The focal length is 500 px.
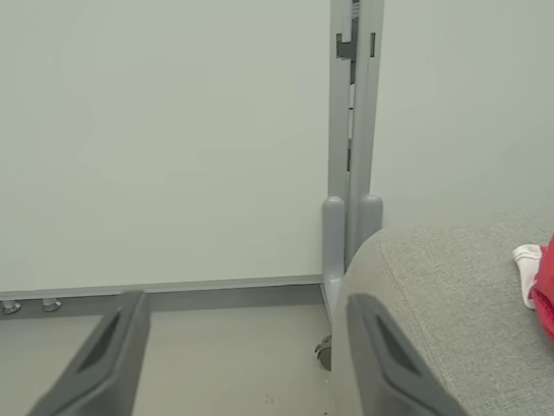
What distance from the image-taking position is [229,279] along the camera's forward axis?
94.8 centimetres

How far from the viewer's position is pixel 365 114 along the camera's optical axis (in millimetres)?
844

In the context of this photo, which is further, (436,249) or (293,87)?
(293,87)

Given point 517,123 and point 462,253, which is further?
point 517,123

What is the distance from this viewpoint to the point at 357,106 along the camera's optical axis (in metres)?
0.841

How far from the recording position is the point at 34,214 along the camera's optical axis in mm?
873

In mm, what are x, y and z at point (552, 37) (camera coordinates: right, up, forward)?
(410, 253, 815)

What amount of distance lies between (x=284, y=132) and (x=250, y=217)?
16.1 cm

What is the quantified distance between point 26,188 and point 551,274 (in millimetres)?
813

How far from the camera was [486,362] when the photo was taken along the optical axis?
33.6 centimetres

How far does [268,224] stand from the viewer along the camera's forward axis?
0.910 m

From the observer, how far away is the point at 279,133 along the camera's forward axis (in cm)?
85.3

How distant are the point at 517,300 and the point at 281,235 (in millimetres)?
566

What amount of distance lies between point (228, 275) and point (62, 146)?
0.374m

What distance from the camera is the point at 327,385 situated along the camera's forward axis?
78.1 cm

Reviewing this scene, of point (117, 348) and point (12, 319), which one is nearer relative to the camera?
point (117, 348)

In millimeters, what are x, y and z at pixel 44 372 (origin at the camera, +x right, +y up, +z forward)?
(-411, -291, 821)

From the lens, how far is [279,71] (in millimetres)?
817

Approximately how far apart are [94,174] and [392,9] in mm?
543

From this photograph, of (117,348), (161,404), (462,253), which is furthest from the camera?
(161,404)

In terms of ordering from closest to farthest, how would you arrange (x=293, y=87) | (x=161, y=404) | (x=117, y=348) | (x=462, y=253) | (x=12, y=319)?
(x=117, y=348) < (x=462, y=253) < (x=161, y=404) < (x=293, y=87) < (x=12, y=319)

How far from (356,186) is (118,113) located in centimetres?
41.9

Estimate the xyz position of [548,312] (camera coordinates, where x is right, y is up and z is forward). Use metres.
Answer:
(0.173, -0.068, 0.329)
